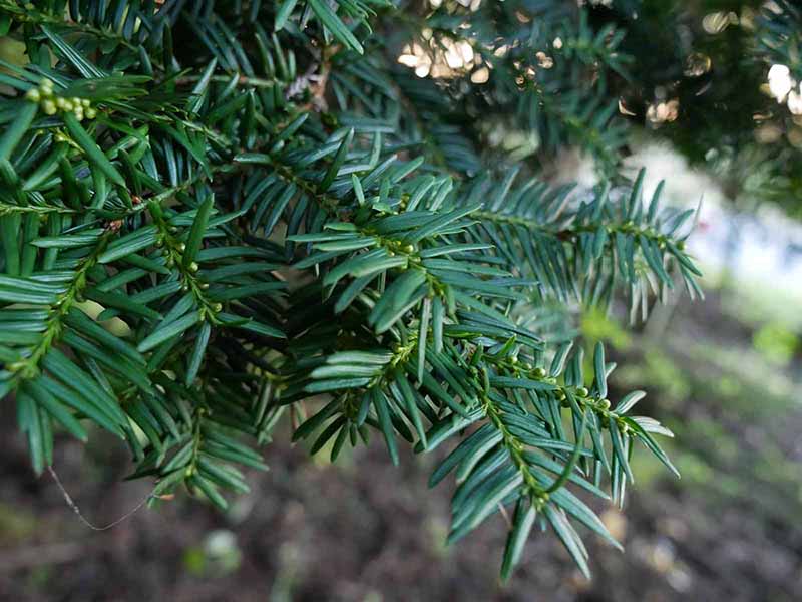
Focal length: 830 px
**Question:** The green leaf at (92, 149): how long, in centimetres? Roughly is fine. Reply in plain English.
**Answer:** The object referred to as the green leaf at (92, 149) is roughly 2 centimetres long.

